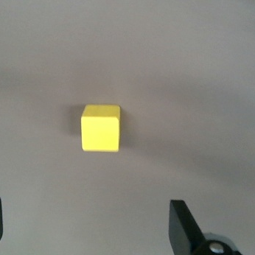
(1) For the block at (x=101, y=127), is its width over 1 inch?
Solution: yes
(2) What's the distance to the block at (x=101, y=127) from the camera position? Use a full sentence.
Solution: The distance from the camera to the block at (x=101, y=127) is 14.7 inches.
